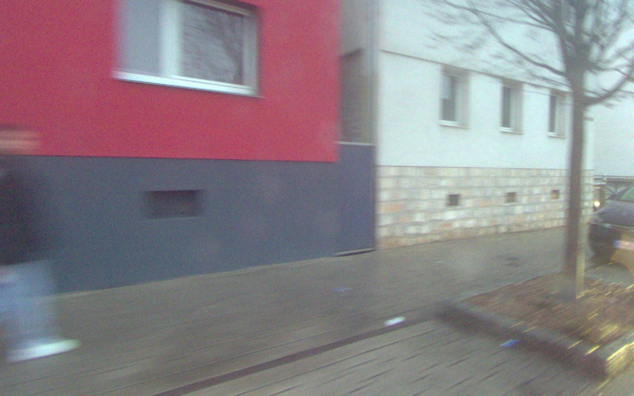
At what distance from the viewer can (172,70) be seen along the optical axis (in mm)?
5415

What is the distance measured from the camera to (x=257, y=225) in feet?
19.9

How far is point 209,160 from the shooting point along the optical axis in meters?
5.58

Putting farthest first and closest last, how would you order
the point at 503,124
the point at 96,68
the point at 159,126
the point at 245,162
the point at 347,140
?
the point at 503,124 → the point at 347,140 → the point at 245,162 → the point at 159,126 → the point at 96,68

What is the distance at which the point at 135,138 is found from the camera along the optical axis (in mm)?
5044

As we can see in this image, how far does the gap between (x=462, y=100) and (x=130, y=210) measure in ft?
21.7

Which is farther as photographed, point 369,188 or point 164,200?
point 369,188

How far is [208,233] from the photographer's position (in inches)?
222

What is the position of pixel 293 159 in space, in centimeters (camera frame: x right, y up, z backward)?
(-34, 55, -632)

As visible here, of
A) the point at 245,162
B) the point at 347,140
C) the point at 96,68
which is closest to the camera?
the point at 96,68

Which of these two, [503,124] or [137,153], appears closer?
[137,153]

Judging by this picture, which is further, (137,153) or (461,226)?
(461,226)

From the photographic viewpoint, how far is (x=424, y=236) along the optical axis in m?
7.98

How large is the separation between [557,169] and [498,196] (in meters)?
2.49

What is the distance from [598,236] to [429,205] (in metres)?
2.88

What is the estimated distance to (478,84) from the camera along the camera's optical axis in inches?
336

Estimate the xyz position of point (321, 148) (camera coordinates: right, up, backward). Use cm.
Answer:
(8, 73, -655)

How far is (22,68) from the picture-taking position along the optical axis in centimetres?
439

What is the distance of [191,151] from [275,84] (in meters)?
1.52

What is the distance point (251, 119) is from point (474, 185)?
5112mm

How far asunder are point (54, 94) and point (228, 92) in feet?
6.31

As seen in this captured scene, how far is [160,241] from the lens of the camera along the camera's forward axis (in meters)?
5.31

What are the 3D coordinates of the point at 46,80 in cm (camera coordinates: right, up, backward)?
(-275, 116, -451)
